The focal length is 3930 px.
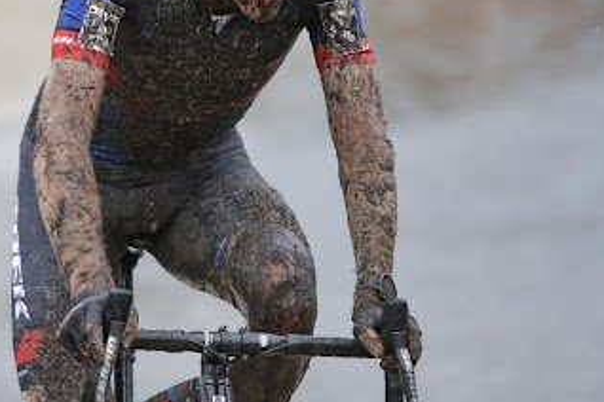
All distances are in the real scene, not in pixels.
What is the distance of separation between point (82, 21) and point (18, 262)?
0.86 metres

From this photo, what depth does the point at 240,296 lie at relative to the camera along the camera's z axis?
8.36 m

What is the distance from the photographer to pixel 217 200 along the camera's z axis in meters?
8.91

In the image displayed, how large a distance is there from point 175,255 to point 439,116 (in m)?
14.2

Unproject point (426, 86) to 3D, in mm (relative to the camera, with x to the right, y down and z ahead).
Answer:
(777, -718, 24579)

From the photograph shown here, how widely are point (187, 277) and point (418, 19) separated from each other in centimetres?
1933

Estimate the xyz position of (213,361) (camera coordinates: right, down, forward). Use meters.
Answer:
(-0.17, 0.31, 7.60)

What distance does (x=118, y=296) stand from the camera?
7258 millimetres

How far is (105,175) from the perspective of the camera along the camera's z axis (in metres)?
9.12

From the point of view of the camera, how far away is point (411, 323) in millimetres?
7509

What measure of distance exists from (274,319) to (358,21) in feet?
2.42

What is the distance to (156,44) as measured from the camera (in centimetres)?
864

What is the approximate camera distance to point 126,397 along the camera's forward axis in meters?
8.55

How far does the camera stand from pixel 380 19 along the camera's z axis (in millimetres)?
28153

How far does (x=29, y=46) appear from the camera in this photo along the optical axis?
2831 centimetres

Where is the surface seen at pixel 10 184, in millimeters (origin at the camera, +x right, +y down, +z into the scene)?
(-1621, -90, 21798)
